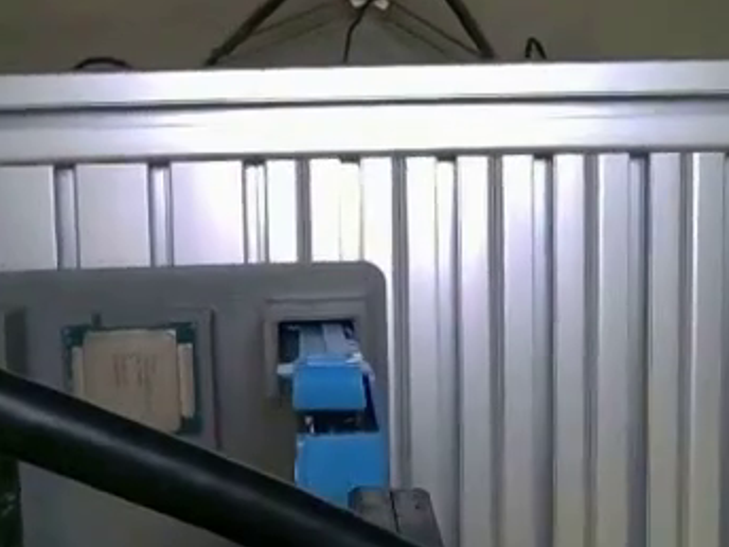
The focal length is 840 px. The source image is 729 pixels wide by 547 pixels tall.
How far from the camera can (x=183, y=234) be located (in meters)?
0.34

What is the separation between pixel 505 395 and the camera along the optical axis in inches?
13.89

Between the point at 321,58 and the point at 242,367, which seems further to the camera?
the point at 321,58

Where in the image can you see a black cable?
[73,437]

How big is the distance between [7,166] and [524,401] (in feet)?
0.78

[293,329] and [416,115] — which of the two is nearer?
[293,329]

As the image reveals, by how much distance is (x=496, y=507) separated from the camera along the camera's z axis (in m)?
0.36

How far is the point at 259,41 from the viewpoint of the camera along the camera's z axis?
109.8 cm

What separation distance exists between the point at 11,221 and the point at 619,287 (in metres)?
0.26

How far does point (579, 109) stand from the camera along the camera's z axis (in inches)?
13.88

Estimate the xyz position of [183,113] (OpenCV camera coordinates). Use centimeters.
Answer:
(-7.5, -6.6, 34.4)

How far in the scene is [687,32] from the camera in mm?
1194

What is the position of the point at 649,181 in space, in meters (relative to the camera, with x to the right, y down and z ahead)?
(0.119, -0.038, 0.355)

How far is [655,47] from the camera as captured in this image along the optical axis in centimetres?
119.4

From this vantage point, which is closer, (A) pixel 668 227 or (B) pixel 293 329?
(B) pixel 293 329

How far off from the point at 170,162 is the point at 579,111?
0.562 ft

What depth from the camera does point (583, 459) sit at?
356mm

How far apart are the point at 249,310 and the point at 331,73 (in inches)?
4.08

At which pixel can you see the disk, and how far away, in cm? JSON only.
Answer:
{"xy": [335, 410], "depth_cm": 18.6}
